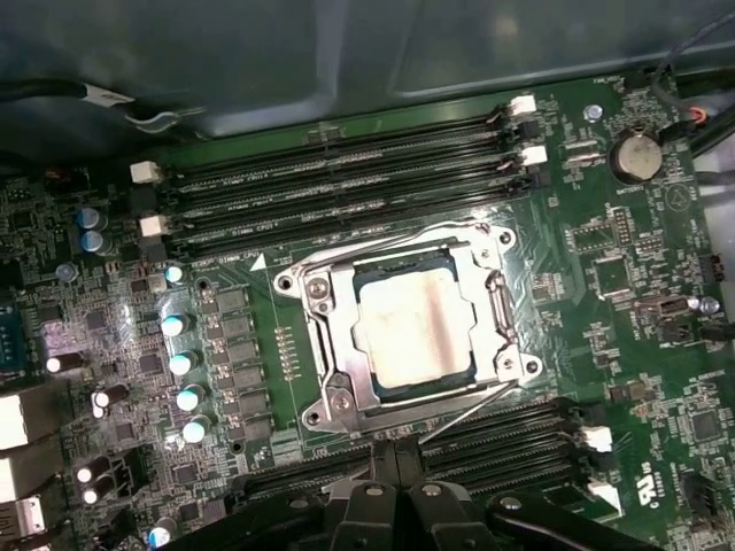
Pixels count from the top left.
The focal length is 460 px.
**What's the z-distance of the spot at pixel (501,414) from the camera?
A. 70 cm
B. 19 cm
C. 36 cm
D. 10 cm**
B

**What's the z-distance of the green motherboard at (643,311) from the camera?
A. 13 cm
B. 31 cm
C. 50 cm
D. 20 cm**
D

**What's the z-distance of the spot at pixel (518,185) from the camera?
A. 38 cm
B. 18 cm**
B

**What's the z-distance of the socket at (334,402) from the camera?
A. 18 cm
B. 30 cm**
A

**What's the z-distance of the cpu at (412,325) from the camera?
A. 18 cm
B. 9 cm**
A

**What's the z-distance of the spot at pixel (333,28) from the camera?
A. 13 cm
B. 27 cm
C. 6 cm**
A

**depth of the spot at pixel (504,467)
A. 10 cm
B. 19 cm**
B

